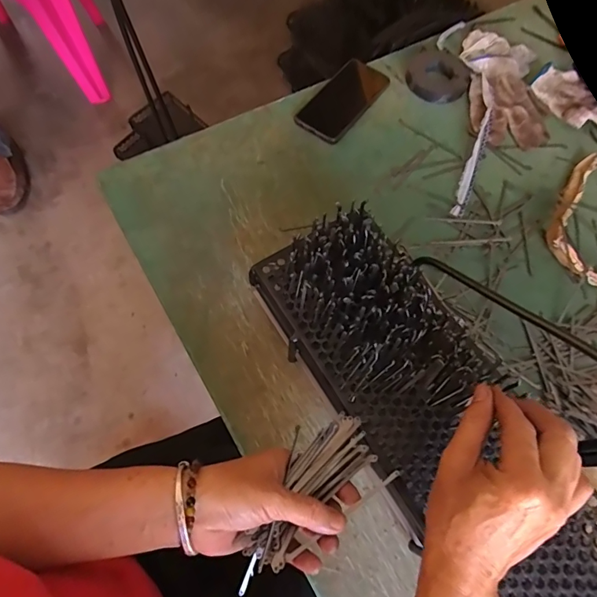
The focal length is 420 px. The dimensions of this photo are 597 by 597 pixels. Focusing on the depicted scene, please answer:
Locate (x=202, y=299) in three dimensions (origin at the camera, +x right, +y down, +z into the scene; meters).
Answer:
(-0.114, 0.002, 0.498)

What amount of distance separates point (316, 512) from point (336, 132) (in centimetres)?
51.3

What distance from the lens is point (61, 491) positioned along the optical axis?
11.63 inches

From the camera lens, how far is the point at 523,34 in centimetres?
74.0

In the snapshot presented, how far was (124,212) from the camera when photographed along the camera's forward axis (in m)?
0.535

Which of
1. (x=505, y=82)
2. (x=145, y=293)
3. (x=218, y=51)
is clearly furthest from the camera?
(x=218, y=51)

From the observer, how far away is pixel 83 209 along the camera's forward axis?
1.287 m

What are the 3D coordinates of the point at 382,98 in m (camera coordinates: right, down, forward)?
(0.131, -0.313, 0.658)

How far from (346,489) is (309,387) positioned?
5.46 inches

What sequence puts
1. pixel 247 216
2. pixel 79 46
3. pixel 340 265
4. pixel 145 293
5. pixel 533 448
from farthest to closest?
pixel 79 46 → pixel 145 293 → pixel 247 216 → pixel 340 265 → pixel 533 448

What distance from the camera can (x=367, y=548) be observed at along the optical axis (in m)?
0.405

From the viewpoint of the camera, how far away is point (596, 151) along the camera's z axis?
0.625 meters

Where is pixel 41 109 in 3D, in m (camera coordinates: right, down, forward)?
(-0.860, -0.633, 1.413)

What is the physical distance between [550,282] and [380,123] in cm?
33.0

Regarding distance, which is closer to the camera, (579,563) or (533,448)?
(533,448)

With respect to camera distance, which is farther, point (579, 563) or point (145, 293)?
point (145, 293)

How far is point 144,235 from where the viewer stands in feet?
1.712

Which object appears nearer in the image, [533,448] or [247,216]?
[533,448]

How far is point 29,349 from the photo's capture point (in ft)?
3.621

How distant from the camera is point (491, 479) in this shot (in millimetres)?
255

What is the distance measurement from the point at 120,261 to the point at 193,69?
0.843 meters

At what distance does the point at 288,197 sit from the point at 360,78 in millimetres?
248

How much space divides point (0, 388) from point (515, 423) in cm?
122.6
